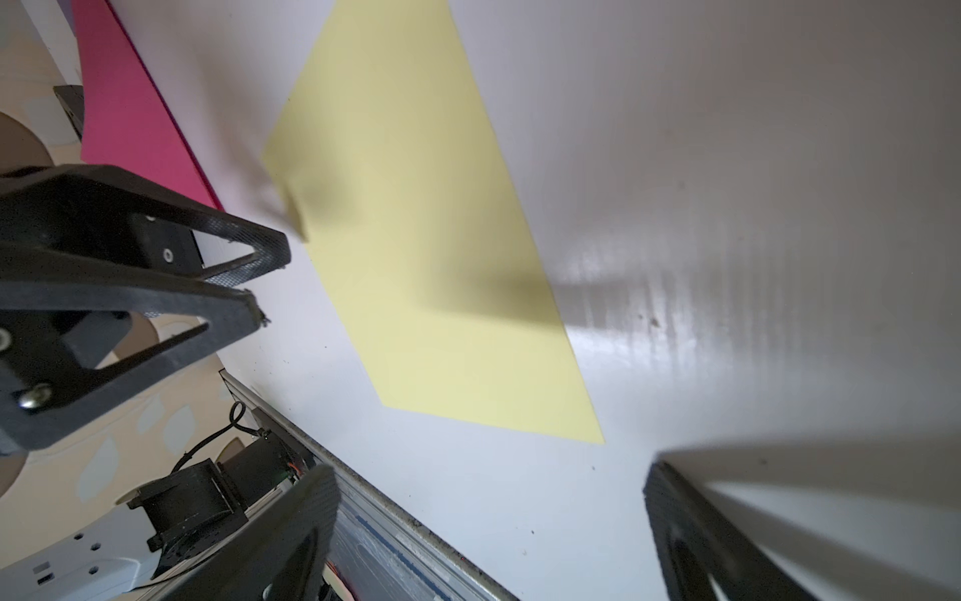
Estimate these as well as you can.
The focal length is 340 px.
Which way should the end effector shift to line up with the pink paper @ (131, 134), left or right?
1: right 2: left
2

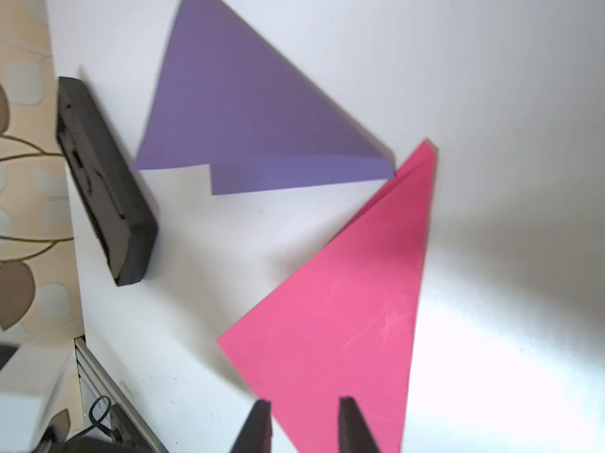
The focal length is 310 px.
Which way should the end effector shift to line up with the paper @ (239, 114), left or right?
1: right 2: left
2

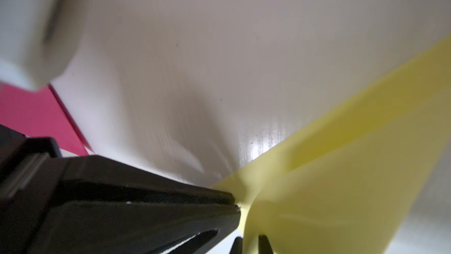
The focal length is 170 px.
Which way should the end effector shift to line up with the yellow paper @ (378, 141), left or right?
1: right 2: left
1

